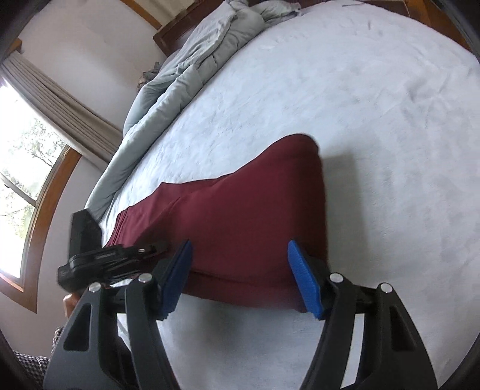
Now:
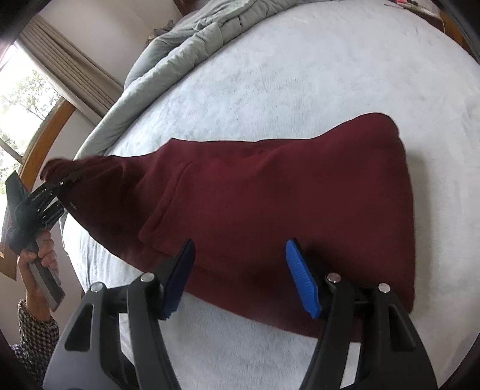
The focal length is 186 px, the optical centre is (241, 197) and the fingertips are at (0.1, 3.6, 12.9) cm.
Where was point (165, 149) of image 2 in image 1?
[158, 192]
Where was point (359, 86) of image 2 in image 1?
[299, 110]
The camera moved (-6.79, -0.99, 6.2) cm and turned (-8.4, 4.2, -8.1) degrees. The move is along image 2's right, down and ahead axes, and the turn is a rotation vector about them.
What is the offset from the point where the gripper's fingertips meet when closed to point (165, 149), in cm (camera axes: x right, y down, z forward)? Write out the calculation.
Match in image 1: (158, 192)
Lens distortion: too large to triangulate
Estimated depth ≈ 24.7 cm
Right of the camera ≈ -11.0 cm
Down from the camera ≈ -7.1 cm
From the fingertips = (right, down, depth) − fingertips = (-11.0, -7.1, 24.7) − (0.1, 3.6, 12.9) = (-11.1, -10.7, 11.8) cm
Between the fingers? no
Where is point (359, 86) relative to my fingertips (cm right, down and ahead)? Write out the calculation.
Match in image 1: (299, 110)
Lens distortion: too large to triangulate
Estimated depth ≈ 19.1 cm
Right of the camera ≈ 17.1 cm
Down from the camera ≈ -16.1 cm
From the fingertips = (right, down, depth) − fingertips = (17.1, -16.1, 19.1) − (0.1, 3.6, 12.9) = (17.0, -19.7, 6.2) cm
Between the fingers? no
